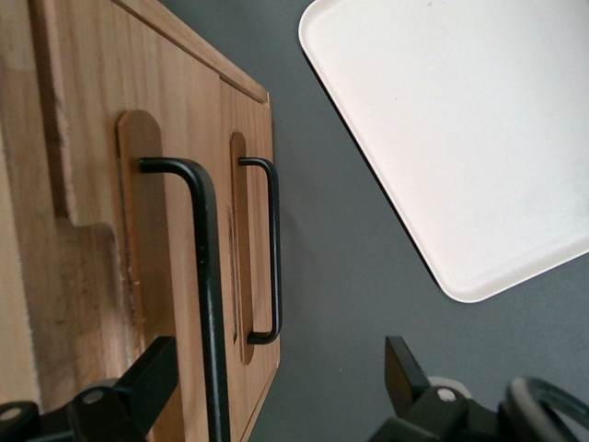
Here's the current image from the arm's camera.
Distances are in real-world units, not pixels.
direct distance point 388,290–point 170,14 - 0.353 metres
viewer distance to point 58,302 - 0.122 metres
point 16,206 camera depth - 0.108 metres
point 170,14 z distance from camera - 0.195 metres
point 219,108 camera depth - 0.260 metres
point 388,290 distance to camera - 0.426 metres
